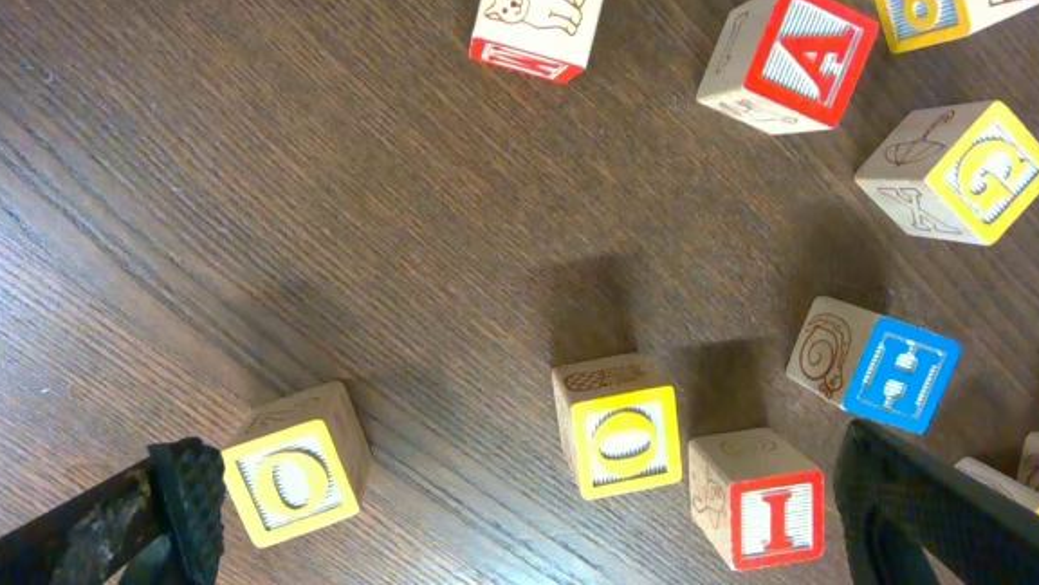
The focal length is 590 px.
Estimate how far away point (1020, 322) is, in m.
0.212
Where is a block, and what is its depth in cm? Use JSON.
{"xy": [789, 58], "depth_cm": 15.8}
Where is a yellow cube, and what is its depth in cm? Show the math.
Position in the image: (612, 394)
Endpoints: (607, 358), (631, 491)
Span in pixels = √((631 − 607)² + (491 − 358)²) = 135 px
Actual span ≈ 4.0 cm
Distance from the camera = focal length × actual span ÷ span in pixels = 590 × 4.0 ÷ 135 = 17.5 cm
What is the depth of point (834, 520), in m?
0.087
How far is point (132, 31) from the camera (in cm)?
16.9
